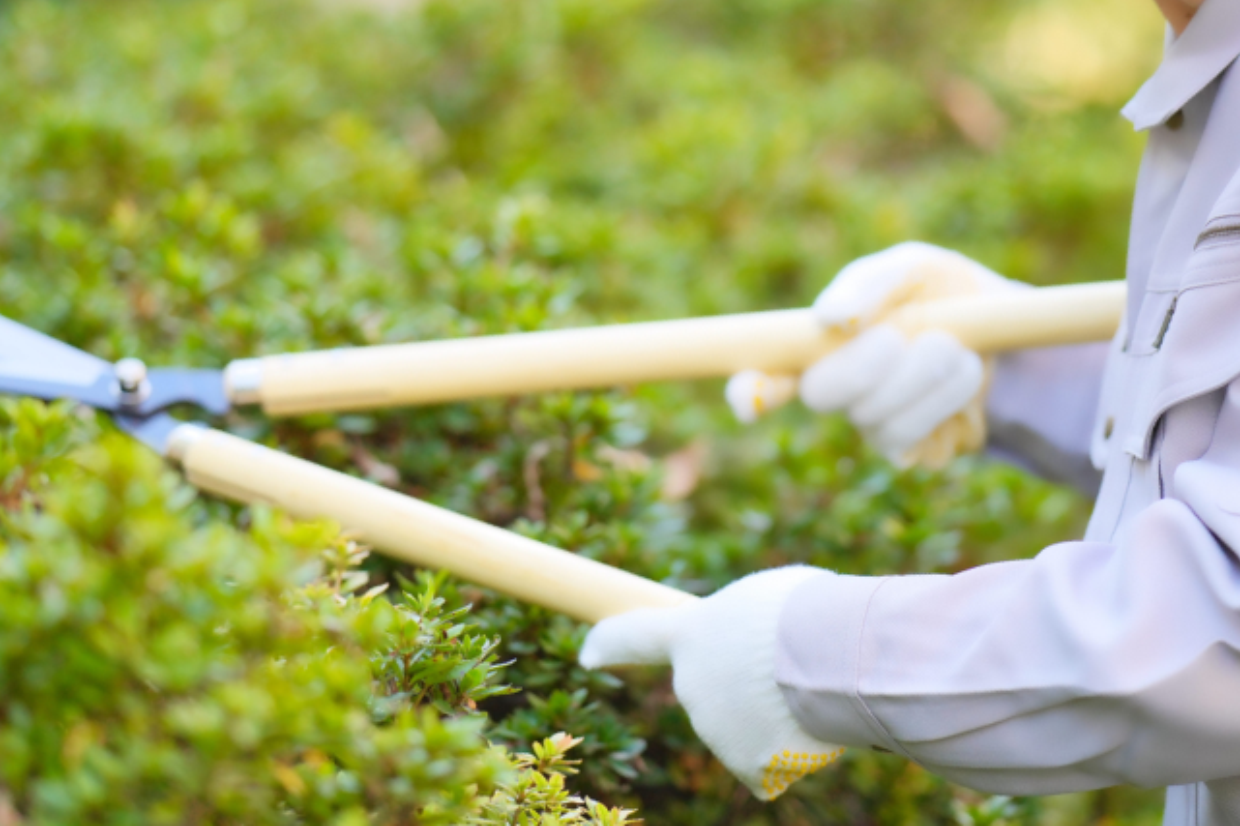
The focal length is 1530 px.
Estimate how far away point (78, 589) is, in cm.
68.1
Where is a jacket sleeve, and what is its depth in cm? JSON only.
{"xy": [1208, 560], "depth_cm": 75.1}
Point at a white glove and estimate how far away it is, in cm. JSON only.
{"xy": [888, 362], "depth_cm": 107.4}
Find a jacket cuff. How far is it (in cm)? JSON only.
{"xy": [828, 660], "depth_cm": 83.7}
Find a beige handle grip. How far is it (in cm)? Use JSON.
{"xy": [652, 353], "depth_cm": 106.2}
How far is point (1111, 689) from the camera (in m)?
0.752
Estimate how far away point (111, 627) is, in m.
0.689
